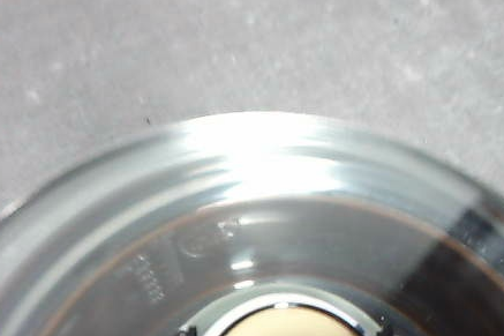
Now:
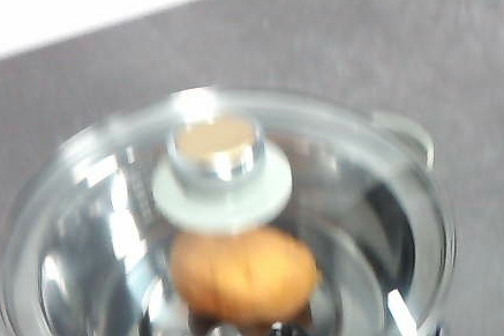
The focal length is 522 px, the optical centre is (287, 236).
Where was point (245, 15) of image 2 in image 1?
out of view
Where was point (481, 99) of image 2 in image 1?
out of view
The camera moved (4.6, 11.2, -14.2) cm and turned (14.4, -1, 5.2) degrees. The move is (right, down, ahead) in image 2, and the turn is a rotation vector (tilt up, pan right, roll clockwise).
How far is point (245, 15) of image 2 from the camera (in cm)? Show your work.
Match in image 1: out of view, so can't triangulate
Estimated depth ≈ 71.8 cm
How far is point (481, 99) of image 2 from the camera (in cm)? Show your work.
Match in image 1: out of view, so can't triangulate
Estimated depth ≈ 57.0 cm
